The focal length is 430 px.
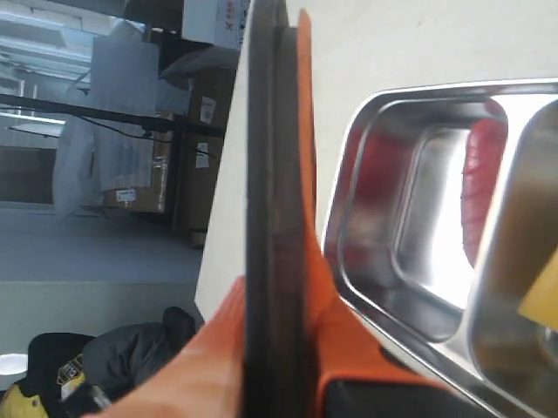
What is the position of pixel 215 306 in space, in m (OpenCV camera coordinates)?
(-0.107, 0.199, 0.742)

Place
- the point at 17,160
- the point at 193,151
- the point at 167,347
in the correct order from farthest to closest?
the point at 17,160
the point at 193,151
the point at 167,347

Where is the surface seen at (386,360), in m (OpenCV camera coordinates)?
(0.019, 0.030, 0.075)

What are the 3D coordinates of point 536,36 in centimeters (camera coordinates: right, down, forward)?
(15.6, -9.3, 26.2)

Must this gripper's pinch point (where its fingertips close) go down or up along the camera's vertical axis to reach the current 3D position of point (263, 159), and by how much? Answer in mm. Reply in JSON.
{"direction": "up", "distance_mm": 40}

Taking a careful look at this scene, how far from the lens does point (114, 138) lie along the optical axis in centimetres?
190.8

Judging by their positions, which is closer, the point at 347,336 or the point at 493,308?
the point at 347,336

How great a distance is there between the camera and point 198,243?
2024 millimetres

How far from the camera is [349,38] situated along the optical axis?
46.4cm

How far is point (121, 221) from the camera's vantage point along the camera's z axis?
2241 millimetres

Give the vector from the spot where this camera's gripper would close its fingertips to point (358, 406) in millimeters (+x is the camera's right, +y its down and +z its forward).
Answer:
(10, -3, -59)

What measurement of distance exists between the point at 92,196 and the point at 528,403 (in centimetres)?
206.5

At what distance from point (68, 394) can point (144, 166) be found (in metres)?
1.160

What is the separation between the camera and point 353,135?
0.323 meters

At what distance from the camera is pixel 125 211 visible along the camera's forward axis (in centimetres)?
204.3

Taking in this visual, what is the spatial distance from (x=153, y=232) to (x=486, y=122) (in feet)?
6.967

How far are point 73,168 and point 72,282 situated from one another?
27.35 inches

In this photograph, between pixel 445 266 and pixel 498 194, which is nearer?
pixel 498 194

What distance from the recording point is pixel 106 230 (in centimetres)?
215.0

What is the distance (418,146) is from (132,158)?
1777 millimetres

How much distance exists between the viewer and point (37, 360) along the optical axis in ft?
3.436

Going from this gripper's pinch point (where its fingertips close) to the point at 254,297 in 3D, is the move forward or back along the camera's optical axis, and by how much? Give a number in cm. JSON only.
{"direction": "back", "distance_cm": 4.4}

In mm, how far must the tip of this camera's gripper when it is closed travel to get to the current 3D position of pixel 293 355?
45

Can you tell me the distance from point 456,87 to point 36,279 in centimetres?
156.1

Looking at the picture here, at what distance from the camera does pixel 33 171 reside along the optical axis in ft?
9.268

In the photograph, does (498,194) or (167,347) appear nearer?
(498,194)

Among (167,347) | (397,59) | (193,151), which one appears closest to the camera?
(397,59)
